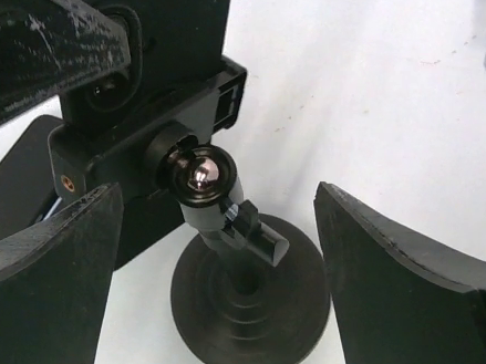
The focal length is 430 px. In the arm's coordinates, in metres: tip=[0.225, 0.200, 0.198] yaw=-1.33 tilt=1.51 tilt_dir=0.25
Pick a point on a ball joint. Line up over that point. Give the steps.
Ball joint: at (201, 171)
Where the gripper would land: (233, 227)
Gap right in the image: about -0.009 m
Gap up in the image: about 0.015 m
Image right, in the arm's axes = (cos(yaw), sin(yaw)) = (cos(-1.33), sin(-1.33)) = (0.238, -0.971)
Image up, in the arm's axes = (-sin(yaw), cos(yaw)) = (0.971, 0.238)
Move = gap right * image right + gap up * image up = -0.009 * (0.238, -0.971) + 0.015 * (0.971, 0.238) = (0.012, 0.012) m
Goal = tip + move = (0.225, 0.200) + (0.012, 0.012) = (0.237, 0.212) m
Length of the move = sqrt(0.012^2 + 0.012^2) = 0.017 m
Lined up already (within 0.02 m)? 0.017 < 0.02, so yes
